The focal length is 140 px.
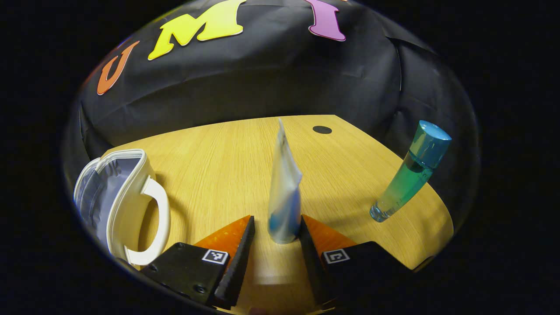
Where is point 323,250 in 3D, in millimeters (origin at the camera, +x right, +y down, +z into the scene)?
(31, 71, 72)

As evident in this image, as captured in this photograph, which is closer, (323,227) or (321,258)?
(321,258)

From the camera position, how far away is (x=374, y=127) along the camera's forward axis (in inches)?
20.64

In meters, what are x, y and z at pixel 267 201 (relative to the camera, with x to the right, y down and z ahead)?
(-0.015, 0.059, 0.162)

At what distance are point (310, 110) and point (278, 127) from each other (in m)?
0.177

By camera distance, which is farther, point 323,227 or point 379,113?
point 379,113

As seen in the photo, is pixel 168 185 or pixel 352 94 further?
pixel 352 94

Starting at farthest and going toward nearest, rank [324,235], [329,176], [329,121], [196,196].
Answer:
[329,121] → [329,176] → [196,196] → [324,235]

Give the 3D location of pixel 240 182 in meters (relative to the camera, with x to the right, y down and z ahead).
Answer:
(-0.055, 0.037, 0.190)

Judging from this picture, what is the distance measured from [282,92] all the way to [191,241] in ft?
1.496

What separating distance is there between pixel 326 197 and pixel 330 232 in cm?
7.3

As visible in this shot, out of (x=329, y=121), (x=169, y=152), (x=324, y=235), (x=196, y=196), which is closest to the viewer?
(x=324, y=235)

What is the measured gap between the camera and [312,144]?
276 mm

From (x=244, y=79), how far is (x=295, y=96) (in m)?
0.172

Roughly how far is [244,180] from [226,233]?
104mm

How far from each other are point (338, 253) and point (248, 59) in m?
0.473

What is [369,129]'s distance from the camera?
20.82 inches

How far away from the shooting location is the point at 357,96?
42.2 centimetres

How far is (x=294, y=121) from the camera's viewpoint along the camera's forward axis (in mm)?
386

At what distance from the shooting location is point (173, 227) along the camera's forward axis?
118 mm

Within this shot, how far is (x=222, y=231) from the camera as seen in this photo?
97mm

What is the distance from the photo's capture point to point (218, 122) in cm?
40.1

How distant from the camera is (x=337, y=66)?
34.3 cm
